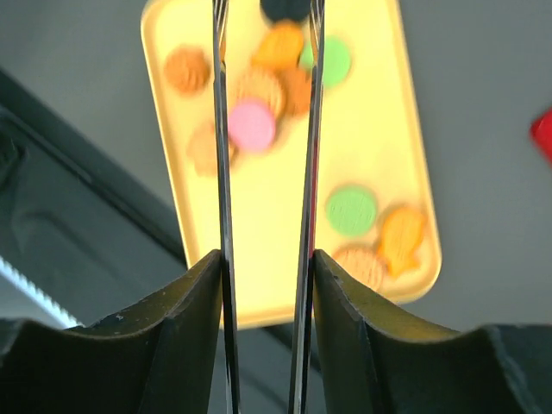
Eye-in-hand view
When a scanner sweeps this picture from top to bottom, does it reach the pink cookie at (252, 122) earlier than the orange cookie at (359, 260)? yes
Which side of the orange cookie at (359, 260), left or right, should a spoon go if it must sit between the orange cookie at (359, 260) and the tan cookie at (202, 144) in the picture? left
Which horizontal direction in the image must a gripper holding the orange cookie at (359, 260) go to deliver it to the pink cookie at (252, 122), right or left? left
